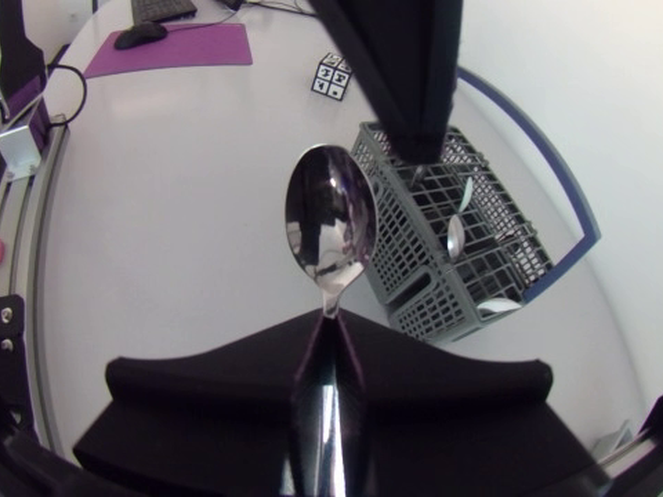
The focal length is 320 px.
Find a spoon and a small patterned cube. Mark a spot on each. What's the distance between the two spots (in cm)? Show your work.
Spoon: pixel (329, 199), depth ≈ 8.8 cm
Small patterned cube: pixel (333, 71), depth ≈ 48.5 cm
Difference across the image ≈ 26.6 cm
Depth difference = 48.5 − 8.8 = 39.7 cm
Total distance = √(difference across the image² + depth difference²) = √(26.6² + 39.7²) = 47.8 cm
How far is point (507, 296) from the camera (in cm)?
22.6
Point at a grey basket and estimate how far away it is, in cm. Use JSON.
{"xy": [431, 289], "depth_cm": 24.9}
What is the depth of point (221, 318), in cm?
27.2
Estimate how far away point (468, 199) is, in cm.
25.6
